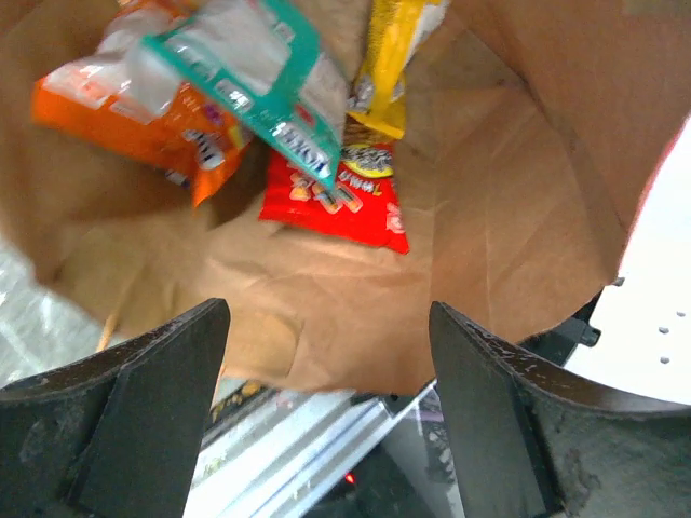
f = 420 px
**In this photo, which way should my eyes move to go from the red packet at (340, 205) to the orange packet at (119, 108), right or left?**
left

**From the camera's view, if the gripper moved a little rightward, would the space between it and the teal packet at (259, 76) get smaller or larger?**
larger

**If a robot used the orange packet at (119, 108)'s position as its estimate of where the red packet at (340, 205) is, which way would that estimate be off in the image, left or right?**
left

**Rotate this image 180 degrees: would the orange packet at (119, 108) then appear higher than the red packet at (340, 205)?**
no

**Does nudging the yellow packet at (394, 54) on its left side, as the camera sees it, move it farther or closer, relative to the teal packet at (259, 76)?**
farther

